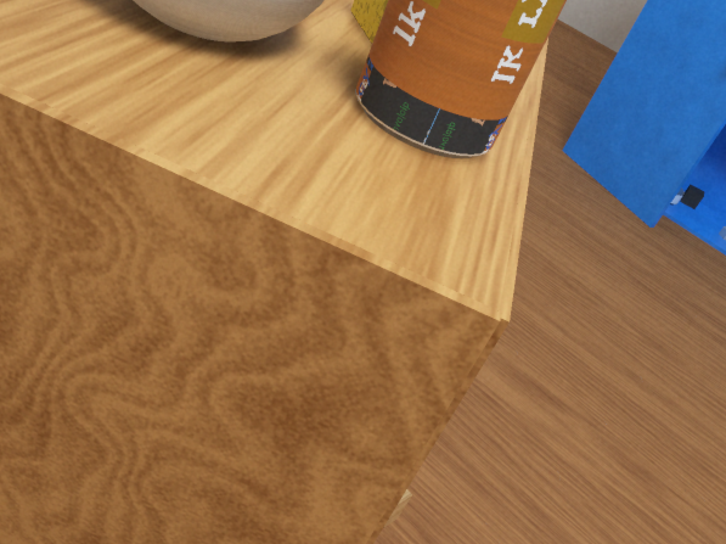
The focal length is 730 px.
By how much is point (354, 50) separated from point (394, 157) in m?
0.119

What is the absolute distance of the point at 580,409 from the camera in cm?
102.6

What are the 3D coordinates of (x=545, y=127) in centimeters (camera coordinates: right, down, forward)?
(47.6, -37.8, 190.5)

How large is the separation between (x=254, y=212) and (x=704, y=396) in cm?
110.0

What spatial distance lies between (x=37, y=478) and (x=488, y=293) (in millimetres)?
246

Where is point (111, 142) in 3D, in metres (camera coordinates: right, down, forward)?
(-0.087, -0.045, 0.255)

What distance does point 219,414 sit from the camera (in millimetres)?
309

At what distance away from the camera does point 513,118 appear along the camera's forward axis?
419mm

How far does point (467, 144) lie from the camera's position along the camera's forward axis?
0.338 meters

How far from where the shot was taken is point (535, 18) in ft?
1.004

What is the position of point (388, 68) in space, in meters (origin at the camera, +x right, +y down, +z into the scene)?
(0.011, -0.091, 0.328)

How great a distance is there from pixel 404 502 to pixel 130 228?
1.812 feet

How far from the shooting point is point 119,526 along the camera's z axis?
1.202ft

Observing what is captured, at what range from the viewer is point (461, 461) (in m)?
0.869

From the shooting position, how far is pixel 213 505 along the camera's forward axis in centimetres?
34.0

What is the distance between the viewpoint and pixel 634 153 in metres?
1.638
